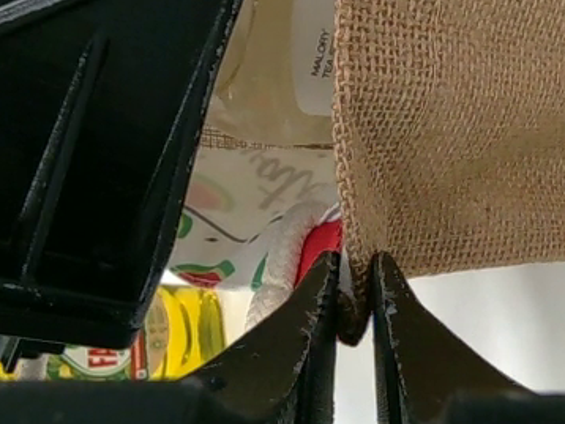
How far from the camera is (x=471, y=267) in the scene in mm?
154

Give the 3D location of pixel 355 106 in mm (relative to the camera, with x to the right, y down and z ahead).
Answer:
(16, -23, 131)

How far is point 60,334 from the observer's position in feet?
0.406

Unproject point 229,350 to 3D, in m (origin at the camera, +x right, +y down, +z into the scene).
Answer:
(-0.007, 0.020, 0.091)

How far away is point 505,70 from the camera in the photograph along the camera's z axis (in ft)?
0.487

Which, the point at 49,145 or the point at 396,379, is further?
the point at 49,145

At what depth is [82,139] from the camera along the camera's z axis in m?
0.126

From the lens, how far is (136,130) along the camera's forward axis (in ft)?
0.428

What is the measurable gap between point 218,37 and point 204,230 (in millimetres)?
123

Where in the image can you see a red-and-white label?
[108,363]

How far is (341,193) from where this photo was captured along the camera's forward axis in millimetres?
133

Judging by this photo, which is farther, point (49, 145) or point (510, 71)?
point (510, 71)

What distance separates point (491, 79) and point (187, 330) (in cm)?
35.8

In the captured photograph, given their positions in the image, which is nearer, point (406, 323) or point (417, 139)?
point (406, 323)

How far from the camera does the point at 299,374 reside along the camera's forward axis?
0.263ft

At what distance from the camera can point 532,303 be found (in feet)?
0.808

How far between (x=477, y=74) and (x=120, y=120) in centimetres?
8.2
